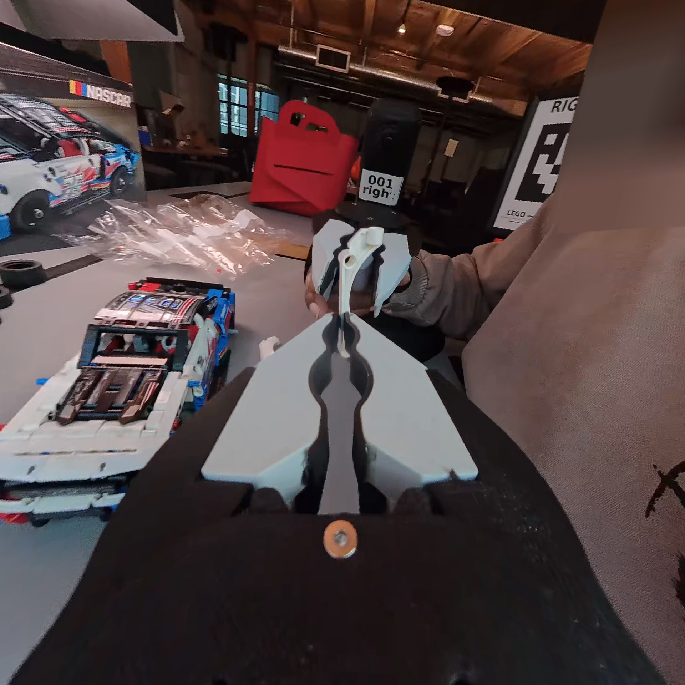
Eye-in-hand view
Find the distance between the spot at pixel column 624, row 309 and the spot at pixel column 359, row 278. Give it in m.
They're about 0.200 m apart.

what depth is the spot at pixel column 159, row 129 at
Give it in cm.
Around 251.4 cm.

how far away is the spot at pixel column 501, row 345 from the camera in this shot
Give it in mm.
About 303 mm from the camera.

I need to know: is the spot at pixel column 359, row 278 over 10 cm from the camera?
Yes

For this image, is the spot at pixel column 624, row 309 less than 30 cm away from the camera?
Yes

